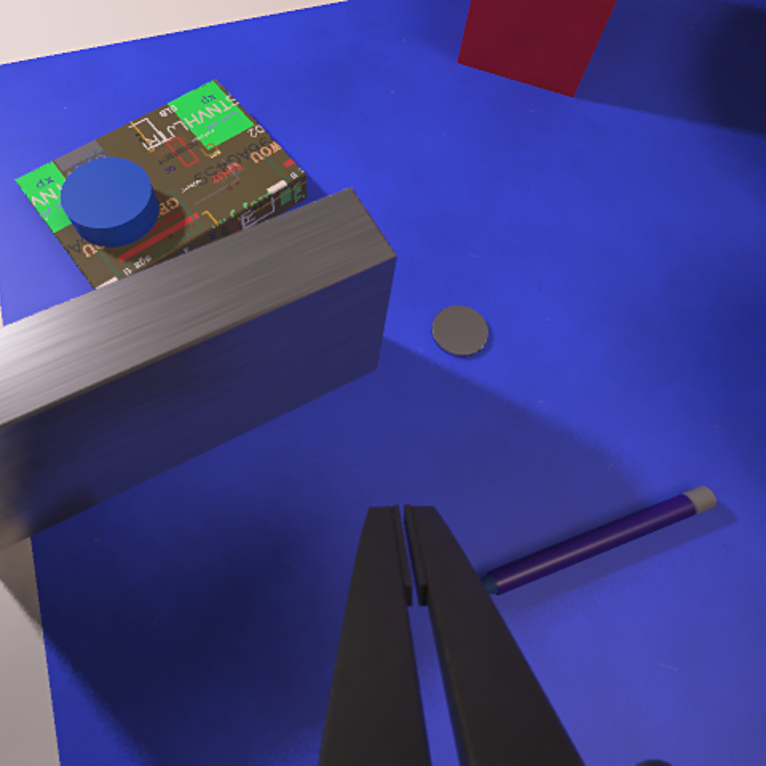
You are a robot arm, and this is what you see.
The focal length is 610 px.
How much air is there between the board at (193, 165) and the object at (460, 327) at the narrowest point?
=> ~7.4 cm
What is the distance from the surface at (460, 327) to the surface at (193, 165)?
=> ~12.1 cm
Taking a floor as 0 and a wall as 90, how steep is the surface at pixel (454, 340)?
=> ~0°
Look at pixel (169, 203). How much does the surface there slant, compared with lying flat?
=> ~0°
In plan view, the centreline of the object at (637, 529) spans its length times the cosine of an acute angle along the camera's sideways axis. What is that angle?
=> ~21°
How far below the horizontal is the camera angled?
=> ~67°
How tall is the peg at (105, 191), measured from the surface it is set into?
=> ~1.1 cm
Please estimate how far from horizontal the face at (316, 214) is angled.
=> ~0°
